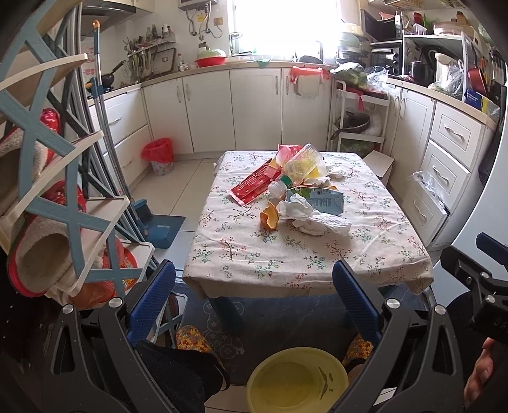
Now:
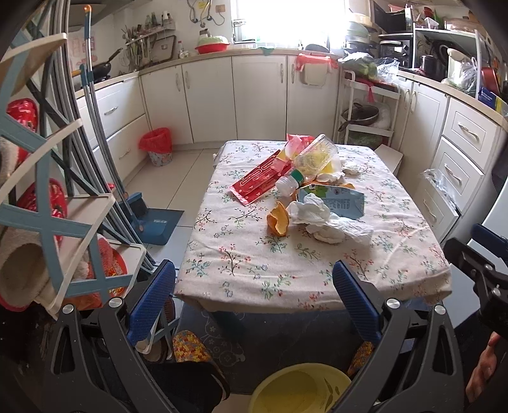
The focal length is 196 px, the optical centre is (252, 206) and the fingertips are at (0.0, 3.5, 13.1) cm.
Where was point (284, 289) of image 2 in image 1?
[273, 271]
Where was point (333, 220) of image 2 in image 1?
[315, 216]
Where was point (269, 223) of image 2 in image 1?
[261, 219]
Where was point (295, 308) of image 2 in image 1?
[283, 286]
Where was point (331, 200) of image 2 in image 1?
[315, 199]
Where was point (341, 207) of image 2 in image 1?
[323, 205]
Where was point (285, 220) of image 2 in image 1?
[275, 216]
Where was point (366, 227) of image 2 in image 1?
[345, 221]
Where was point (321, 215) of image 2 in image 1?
[305, 211]
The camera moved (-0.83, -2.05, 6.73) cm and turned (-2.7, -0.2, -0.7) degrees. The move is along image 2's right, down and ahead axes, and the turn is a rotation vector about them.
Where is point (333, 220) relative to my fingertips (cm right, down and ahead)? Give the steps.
Match in image 1: (315, 216)
Lens distortion: too large to triangulate
Depth by eye ≈ 29.8 cm
Right of the camera ≈ 13.0 cm
Down from the camera ≈ 2.3 cm
Offset = (right, down, depth) − fingertips = (13.0, 2.3, 29.8) − (0.0, 3.5, 13.1) = (13.0, -1.2, 16.7) cm
Between the fingers? no
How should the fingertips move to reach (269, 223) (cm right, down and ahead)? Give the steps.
Match in image 1: (261, 219)
Lens distortion: small
Corrected for the turn = (261, 219) rotated by (2.7, 0.2, 0.7) degrees = (262, 210)
Shift in y = 210 − 223 = -13 px
Pixels from centre = 210 − 206 = 4 px
Depth = (focal length × move down − pixels from centre × move ahead) ÷ shift = (196 × (-2.05) − 4 × 6.73) ÷ (-13) = (-401.8 − 26.92) ÷ (-13) = -428.72 ÷ (-13) = 33.0 cm
Right of the camera = (x − centre x) × depth ÷ focal length = (269 − 252) × 33.0 ÷ 196 = 2.9 cm
Down from the camera = (y − centre y) × depth ÷ focal length = (223 − 206) × 33.0 ÷ 196 = 2.9 cm
Offset = (right, down, depth) − fingertips = (2.9, 2.9, 33.0) − (0.0, 3.5, 13.1) = (2.9, -0.6, 19.9) cm
Between the fingers? no
